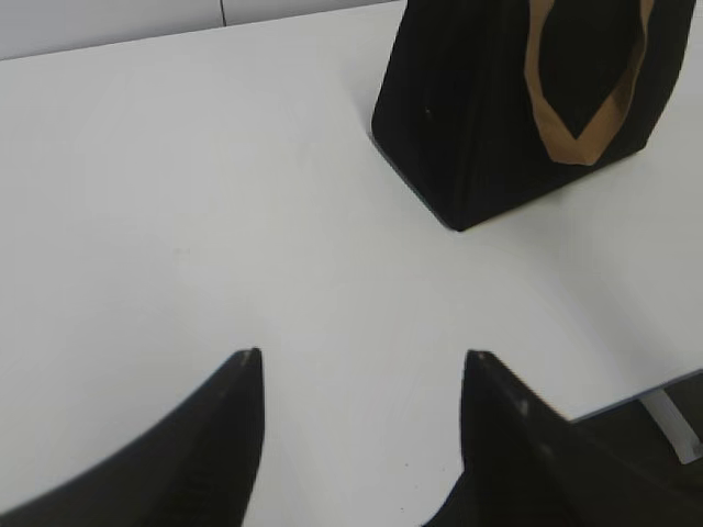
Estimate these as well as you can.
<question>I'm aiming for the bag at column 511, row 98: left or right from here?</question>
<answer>Right</answer>
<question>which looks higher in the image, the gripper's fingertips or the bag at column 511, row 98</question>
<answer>The bag at column 511, row 98</answer>
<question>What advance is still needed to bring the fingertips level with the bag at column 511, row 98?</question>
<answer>11.6 inches</answer>
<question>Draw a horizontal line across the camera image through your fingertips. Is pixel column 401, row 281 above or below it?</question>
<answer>Above</answer>
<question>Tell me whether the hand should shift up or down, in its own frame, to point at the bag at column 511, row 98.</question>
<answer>Up</answer>
